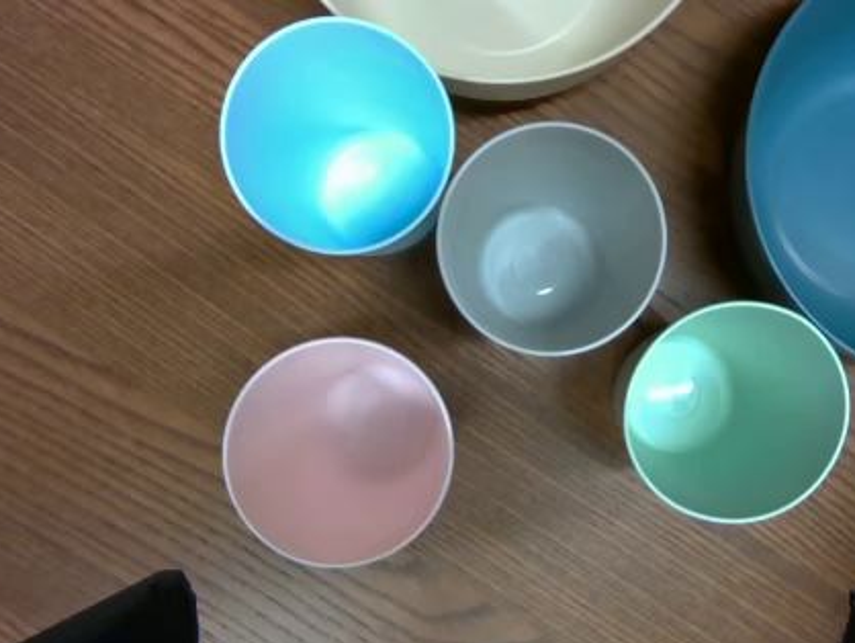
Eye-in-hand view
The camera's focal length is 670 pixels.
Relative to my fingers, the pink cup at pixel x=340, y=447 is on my left.
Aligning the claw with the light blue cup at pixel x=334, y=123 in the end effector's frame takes 8 cm left and 4 cm up.
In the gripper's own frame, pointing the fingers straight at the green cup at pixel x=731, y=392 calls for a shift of 9 cm right and 7 cm down.
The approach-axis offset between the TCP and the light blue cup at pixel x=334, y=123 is 22 cm.
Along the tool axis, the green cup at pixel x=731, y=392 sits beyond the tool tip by 20 cm.
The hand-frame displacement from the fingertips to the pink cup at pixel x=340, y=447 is 8 cm left, 9 cm down and 18 cm forward.
